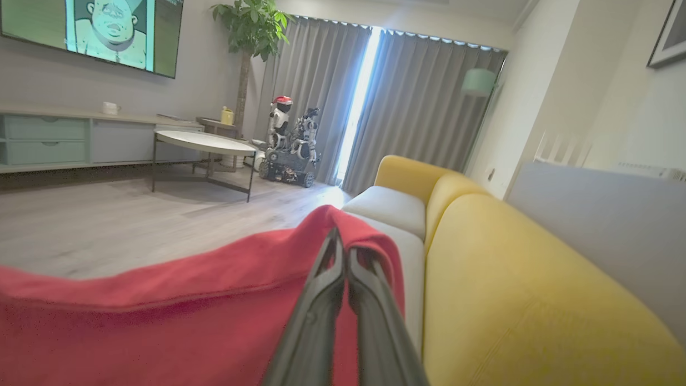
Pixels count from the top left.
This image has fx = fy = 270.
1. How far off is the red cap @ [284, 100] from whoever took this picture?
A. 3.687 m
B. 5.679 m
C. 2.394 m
A
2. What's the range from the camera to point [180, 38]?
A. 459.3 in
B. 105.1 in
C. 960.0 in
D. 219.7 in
B
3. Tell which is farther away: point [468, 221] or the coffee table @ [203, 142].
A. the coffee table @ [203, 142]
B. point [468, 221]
A
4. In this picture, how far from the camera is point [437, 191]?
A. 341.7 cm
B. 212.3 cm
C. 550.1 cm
B
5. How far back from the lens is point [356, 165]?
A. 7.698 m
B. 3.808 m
B
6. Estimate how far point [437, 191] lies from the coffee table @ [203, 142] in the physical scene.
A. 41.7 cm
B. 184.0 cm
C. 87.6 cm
B
